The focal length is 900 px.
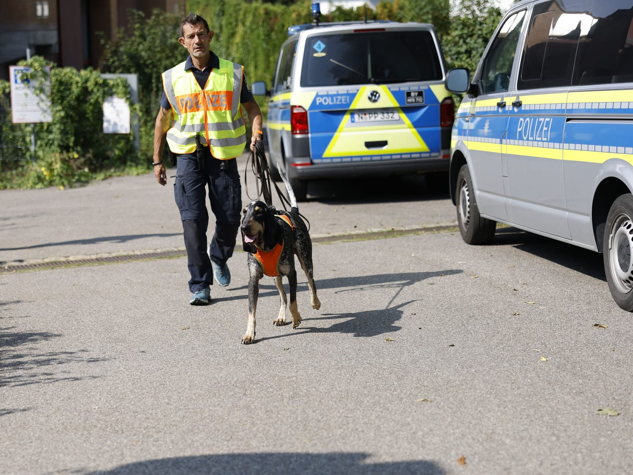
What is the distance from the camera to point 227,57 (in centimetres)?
2451

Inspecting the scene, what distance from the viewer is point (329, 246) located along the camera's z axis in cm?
892

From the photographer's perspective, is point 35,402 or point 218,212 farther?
point 218,212

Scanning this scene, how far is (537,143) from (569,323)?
1.67m

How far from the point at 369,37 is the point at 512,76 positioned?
170 inches

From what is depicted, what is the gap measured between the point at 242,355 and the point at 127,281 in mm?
2653

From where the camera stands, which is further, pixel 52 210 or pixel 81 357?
pixel 52 210

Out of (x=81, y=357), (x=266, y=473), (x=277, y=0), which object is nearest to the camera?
(x=266, y=473)

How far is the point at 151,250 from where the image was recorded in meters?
9.13

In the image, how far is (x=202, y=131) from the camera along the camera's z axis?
259 inches

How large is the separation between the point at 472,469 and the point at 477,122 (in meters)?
5.08

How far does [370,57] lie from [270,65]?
458 inches

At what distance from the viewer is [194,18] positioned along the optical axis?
6.41 meters

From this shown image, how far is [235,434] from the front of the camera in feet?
13.0

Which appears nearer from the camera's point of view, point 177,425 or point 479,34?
point 177,425

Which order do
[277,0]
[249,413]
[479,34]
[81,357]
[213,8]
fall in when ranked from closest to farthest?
[249,413] → [81,357] → [479,34] → [213,8] → [277,0]

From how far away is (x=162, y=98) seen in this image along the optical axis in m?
6.69

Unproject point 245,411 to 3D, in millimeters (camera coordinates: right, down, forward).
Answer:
(-334, 822, 4255)

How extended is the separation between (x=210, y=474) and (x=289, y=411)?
78 centimetres

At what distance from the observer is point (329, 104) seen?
1131 centimetres

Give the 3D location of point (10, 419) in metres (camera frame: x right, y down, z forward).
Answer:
(-1.46, 0.87, 4.25)

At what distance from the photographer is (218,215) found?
6.86 m

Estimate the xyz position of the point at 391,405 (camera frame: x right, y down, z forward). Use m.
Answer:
(0.36, 0.79, 4.30)
